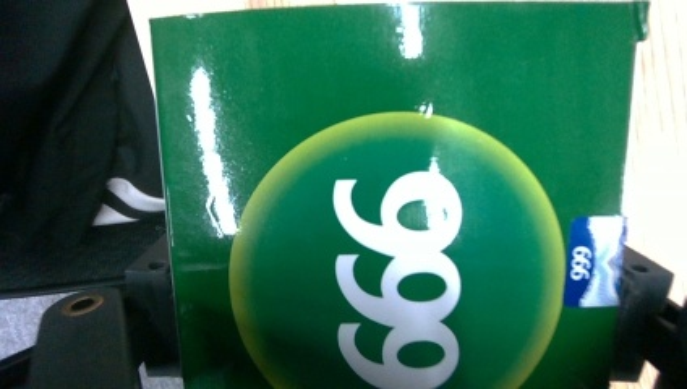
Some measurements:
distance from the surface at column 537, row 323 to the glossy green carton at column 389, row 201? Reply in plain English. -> Roughly 36 mm in a straight line.
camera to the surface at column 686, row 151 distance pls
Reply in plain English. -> I'd estimate 136 mm.
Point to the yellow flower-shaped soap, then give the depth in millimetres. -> I can't find the yellow flower-shaped soap in this picture.
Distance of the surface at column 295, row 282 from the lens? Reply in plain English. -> The depth is 63 mm.
